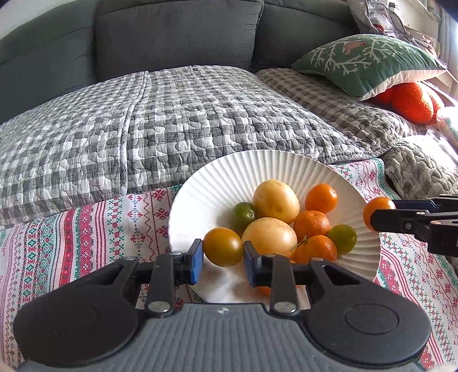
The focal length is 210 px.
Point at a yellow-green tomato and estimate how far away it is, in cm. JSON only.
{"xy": [222, 246], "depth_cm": 14.3}
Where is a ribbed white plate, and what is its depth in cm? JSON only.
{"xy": [258, 165], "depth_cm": 25.4}
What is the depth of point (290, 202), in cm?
19.5
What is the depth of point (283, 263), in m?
0.092
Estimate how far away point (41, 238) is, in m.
0.195
